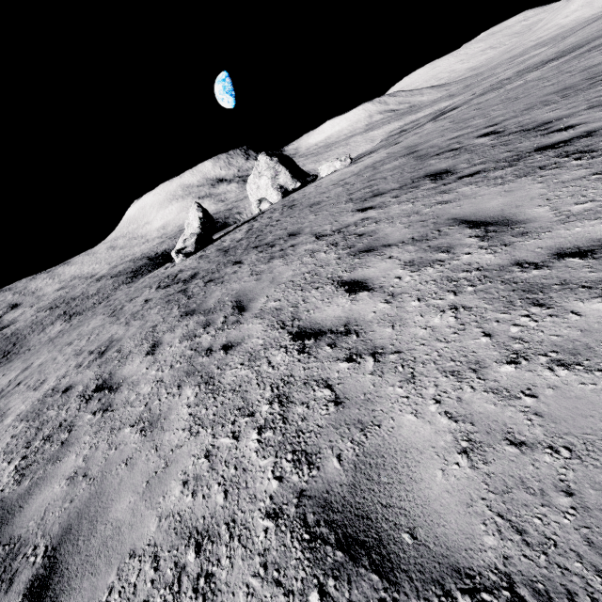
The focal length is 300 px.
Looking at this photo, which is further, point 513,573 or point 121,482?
point 121,482

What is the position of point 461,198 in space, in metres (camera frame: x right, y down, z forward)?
(2.79, -1.77, 5.23)

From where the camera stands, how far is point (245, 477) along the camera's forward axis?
2357 mm

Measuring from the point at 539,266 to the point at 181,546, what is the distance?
3.80 m

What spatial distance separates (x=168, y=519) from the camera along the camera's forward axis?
236 centimetres

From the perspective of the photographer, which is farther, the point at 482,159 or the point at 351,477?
the point at 482,159

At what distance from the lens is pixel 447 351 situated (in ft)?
8.21

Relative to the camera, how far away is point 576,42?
18500 mm

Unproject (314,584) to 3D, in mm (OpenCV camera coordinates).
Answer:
(72, 1501, 1593)

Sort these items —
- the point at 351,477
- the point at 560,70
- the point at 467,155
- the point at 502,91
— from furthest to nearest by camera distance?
the point at 502,91 > the point at 560,70 > the point at 467,155 > the point at 351,477

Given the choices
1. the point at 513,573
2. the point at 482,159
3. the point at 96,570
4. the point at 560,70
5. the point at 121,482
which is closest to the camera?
the point at 513,573

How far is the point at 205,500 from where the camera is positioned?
2346 millimetres

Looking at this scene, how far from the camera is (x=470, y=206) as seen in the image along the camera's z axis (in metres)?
4.75

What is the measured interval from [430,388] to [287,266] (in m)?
4.55

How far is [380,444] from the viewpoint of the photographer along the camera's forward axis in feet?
6.83

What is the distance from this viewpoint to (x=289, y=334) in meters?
3.91

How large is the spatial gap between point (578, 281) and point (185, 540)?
3656 millimetres

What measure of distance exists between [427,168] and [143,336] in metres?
8.60

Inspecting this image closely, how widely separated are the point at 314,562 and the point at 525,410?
1527 mm

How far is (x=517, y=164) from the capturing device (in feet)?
18.0

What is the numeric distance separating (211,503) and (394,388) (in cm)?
168

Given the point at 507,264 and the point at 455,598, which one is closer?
the point at 455,598

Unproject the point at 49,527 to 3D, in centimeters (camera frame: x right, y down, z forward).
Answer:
(-241, 217, 288)
